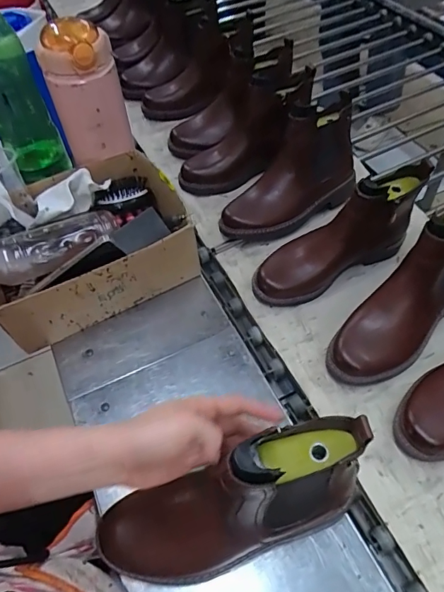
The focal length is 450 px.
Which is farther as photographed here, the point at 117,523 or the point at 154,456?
the point at 117,523

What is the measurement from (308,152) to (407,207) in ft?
0.576

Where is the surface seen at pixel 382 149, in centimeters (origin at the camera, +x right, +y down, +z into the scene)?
(30.3, -27.7, 84.6)

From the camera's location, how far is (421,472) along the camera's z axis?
19.77 inches

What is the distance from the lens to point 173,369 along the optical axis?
564 millimetres

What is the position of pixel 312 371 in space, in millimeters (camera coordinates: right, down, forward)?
(119, 99, 584)

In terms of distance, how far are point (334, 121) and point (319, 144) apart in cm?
4.5

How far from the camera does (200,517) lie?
1.373ft

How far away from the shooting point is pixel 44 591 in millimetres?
352

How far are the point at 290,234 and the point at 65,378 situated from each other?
1.339ft

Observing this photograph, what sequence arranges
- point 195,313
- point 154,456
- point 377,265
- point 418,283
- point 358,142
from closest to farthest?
point 154,456 < point 418,283 < point 195,313 < point 377,265 < point 358,142

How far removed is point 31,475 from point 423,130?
35.98 inches

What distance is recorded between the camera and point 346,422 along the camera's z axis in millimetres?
370

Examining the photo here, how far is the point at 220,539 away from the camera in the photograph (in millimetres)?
409

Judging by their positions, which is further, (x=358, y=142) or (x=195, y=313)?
(x=358, y=142)

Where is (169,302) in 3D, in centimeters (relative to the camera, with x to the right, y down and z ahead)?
(-7.5, 0.9, 63.3)

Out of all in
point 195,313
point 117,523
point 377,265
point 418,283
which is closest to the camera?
point 117,523

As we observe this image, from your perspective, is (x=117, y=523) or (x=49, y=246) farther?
(x=49, y=246)

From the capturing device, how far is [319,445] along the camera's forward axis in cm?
37.4

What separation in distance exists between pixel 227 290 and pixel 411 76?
721 millimetres

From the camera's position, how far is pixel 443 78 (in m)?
0.989

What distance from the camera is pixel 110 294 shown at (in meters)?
0.579

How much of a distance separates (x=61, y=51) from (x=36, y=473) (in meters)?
0.499
